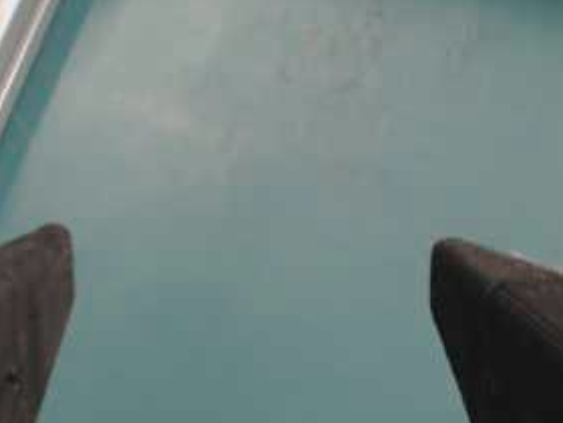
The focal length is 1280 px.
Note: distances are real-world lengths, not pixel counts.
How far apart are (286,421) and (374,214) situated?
5.6cm

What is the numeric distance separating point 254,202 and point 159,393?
0.169 ft

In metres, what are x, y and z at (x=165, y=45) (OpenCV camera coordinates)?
(-0.028, -0.040, 0.305)

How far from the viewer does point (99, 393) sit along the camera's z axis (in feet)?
0.828

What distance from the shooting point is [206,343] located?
26.2 centimetres

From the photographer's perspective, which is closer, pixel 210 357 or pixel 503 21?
pixel 210 357

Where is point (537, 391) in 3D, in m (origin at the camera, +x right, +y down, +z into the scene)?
(0.025, 0.017, 0.124)

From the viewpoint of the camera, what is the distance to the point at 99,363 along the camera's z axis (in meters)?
0.256

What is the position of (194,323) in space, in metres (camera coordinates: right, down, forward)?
(-0.018, 0.023, 0.265)

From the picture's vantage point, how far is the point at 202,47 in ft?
1.007

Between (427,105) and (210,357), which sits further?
(427,105)

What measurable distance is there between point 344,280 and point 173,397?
0.047 metres

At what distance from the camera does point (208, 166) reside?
0.288 meters

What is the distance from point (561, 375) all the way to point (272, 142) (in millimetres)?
184

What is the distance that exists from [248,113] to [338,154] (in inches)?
0.91

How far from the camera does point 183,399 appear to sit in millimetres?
255

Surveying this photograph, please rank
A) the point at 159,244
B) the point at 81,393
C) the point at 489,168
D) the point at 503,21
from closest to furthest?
the point at 81,393, the point at 159,244, the point at 489,168, the point at 503,21

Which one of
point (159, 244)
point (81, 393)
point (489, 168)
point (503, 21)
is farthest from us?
point (503, 21)

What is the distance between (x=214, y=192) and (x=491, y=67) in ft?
0.266

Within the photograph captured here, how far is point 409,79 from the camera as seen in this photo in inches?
12.26

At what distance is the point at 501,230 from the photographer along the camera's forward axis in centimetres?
29.0

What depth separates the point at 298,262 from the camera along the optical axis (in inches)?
10.90
